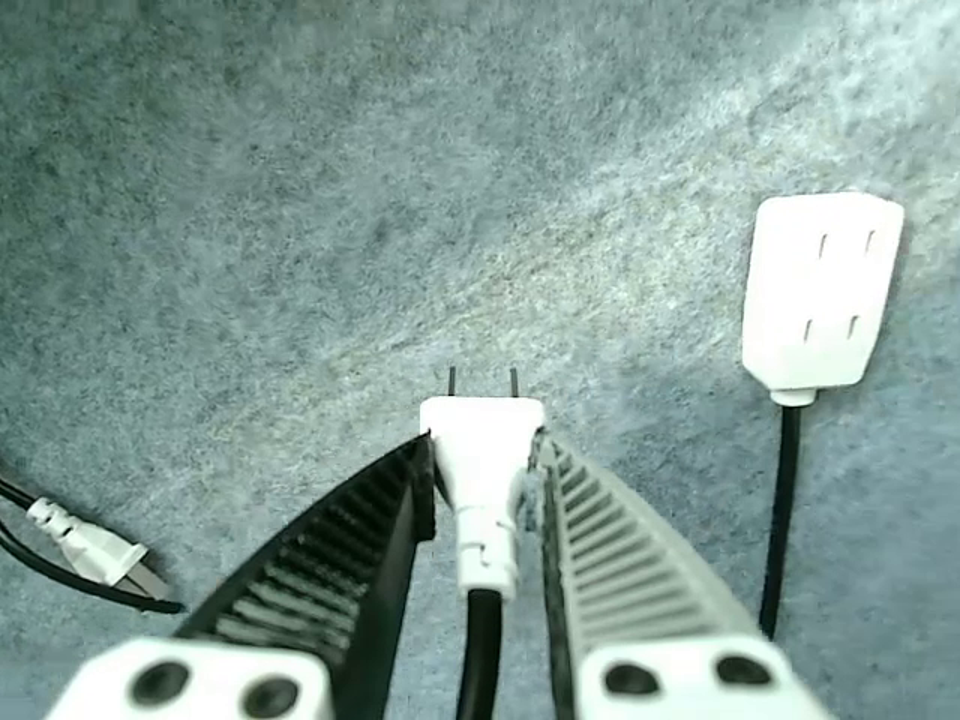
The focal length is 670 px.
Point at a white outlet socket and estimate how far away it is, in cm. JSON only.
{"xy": [822, 291], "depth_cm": 17.2}
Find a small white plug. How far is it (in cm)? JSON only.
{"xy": [96, 551], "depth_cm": 22.8}
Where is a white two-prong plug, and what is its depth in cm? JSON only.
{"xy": [480, 477], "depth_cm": 12.6}
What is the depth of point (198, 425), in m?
0.22
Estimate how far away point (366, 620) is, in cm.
8.7
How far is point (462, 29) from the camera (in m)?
0.18
